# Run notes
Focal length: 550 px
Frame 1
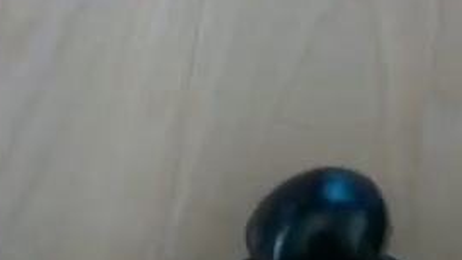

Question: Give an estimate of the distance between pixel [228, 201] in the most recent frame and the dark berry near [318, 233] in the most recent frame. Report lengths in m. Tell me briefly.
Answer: It's about 0.021 m.

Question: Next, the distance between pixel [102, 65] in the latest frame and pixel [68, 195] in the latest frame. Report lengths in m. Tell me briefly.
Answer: About 0.026 m apart.

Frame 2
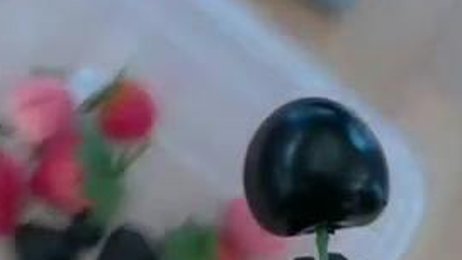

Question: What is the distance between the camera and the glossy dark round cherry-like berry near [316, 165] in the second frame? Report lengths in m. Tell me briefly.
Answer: Around 0.092 m.

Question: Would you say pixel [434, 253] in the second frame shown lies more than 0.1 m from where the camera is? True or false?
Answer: True.

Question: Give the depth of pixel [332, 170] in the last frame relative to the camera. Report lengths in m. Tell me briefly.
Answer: Around 0.091 m.

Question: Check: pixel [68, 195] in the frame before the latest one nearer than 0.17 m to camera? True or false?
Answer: True.

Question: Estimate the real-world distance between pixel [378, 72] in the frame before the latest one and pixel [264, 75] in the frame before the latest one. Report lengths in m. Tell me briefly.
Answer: 0.022 m

